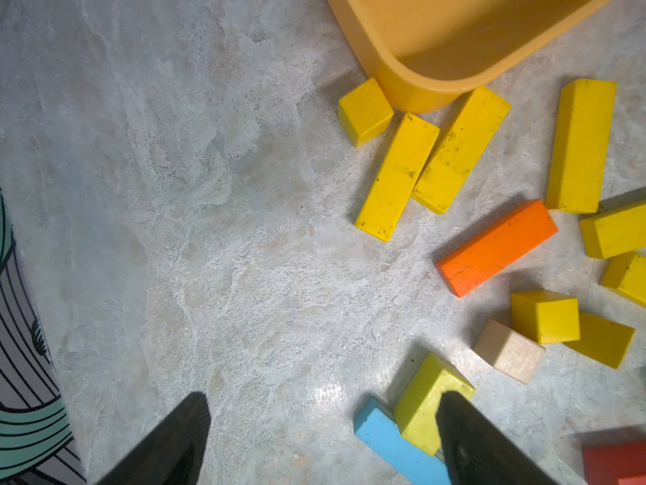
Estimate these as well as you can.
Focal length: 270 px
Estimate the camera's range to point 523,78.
21.7 cm
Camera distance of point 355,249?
22.4 cm
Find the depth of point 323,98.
22.0 cm
